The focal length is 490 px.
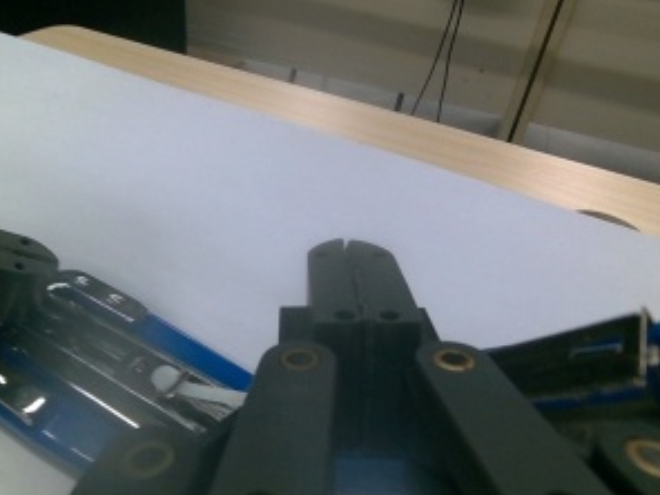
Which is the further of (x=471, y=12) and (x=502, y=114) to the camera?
(x=502, y=114)

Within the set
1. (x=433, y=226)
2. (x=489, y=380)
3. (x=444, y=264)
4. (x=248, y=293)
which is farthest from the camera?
(x=433, y=226)

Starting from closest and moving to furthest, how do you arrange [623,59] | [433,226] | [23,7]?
[433,226]
[23,7]
[623,59]

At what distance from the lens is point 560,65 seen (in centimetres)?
122.7

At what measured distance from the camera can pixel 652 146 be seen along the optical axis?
1.26 m

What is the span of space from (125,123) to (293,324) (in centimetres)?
27.1

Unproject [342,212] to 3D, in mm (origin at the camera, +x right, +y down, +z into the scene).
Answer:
(6, -18, 253)

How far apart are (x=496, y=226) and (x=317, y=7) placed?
125.7cm

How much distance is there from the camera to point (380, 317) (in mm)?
78

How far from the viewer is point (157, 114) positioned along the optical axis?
1.041 ft

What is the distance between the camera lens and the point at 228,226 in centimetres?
23.7

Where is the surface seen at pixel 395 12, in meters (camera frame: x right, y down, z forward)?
(0.168, -0.606, 1.260)

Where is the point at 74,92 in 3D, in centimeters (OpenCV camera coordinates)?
(-18.0, -11.0, 33.2)

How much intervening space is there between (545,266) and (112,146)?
24.8 centimetres

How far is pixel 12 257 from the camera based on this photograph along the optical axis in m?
0.14

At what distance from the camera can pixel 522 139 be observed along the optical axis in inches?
53.76

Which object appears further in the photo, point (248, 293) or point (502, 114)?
point (502, 114)

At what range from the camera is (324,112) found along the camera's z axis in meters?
0.39

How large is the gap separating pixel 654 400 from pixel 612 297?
6.67 inches

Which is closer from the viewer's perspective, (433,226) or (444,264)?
(444,264)

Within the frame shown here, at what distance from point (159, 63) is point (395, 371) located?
17.03 inches

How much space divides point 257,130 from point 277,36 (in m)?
1.23

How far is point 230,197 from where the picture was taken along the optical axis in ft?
0.84
